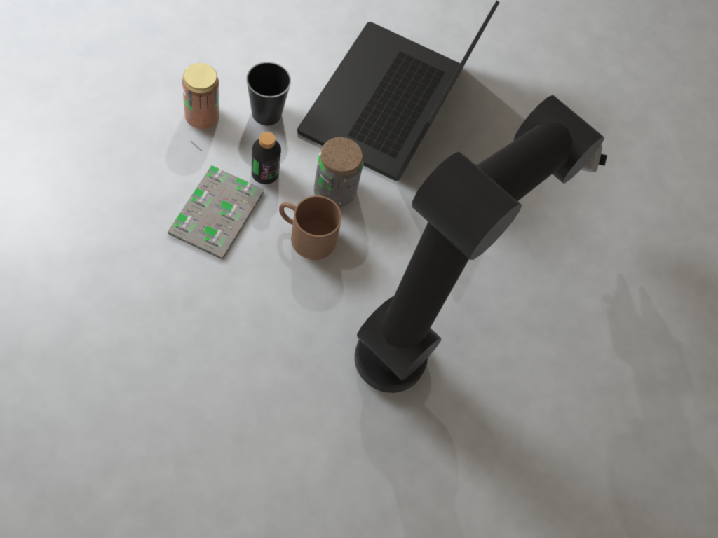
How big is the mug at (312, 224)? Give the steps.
Actual span ~ 12.0 cm
Edge pixels: (306, 197), (321, 258)
Apparent span = sqrt((321 - 306)**2 + (258 - 197)**2) = 63 px
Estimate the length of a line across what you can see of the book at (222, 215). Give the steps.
Actual span ~ 12.0 cm
Edge pixels: (190, 196), (241, 227)
Apparent span = sqrt((241 - 190)**2 + (227 - 196)**2) = 60 px
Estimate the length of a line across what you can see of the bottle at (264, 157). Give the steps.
Actual span ~ 5.4 cm
Edge pixels: (251, 157), (279, 158)
Apparent span = sqrt((279 - 251)**2 + (158 - 157)**2) = 28 px
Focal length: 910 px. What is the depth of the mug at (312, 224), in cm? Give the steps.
Depth = focal length * actual span / apparent span = 910 * 12.0 / 63 = 173.3 cm
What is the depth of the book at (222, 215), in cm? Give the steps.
Depth = focal length * actual span / apparent span = 910 * 12.0 / 60 = 182.0 cm
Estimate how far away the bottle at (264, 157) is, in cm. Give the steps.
Depth = focal length * actual span / apparent span = 910 * 5.4 / 28 = 175.5 cm
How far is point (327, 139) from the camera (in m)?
1.891
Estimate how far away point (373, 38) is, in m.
2.029
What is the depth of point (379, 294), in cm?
175.9
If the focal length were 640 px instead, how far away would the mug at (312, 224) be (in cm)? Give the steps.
Depth = focal length * actual span / apparent span = 640 * 12.0 / 63 = 121.9 cm
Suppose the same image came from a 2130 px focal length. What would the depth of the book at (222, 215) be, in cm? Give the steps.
Depth = focal length * actual span / apparent span = 2130 * 12.0 / 60 = 426.0 cm
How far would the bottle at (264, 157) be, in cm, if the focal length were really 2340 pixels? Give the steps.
Depth = focal length * actual span / apparent span = 2340 * 5.4 / 28 = 451.3 cm
